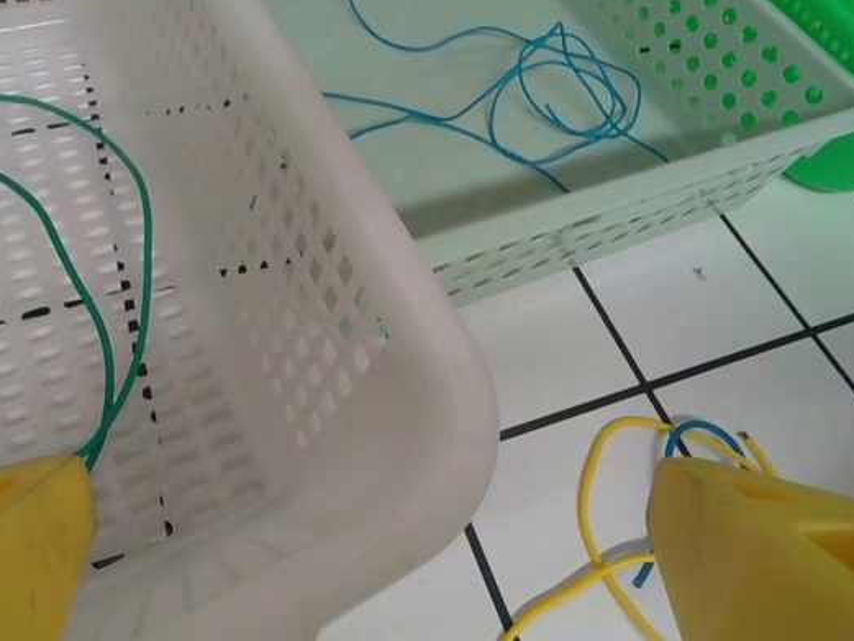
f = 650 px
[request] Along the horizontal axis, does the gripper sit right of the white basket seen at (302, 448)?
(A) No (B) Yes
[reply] (B) Yes
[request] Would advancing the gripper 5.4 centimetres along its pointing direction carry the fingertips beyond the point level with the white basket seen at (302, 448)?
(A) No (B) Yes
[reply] (A) No
